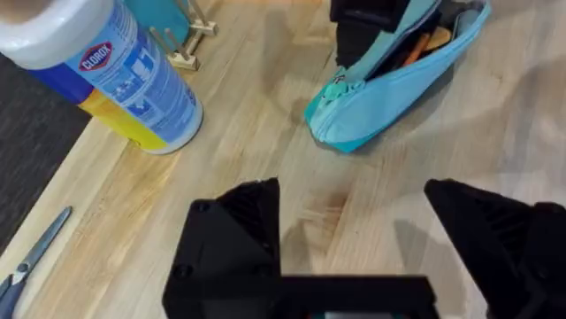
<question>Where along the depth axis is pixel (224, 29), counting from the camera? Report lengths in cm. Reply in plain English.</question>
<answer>Relative to the camera, pixel (224, 29) sits at a depth of 51.0 centimetres.</answer>
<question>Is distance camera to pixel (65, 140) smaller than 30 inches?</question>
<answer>No</answer>
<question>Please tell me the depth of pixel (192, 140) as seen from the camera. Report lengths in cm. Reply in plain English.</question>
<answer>From the lens, pixel (192, 140) is about 44.3 centimetres away.</answer>
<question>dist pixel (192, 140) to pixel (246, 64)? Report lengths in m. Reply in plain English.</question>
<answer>The distance of pixel (192, 140) from pixel (246, 64) is about 0.138 metres.</answer>
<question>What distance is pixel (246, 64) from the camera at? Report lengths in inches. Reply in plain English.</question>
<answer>Along the camera's viewing axis, pixel (246, 64) is 18.6 inches out.</answer>
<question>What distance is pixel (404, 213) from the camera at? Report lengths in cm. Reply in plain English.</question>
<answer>The distance between the lens and pixel (404, 213) is 34.9 centimetres.</answer>
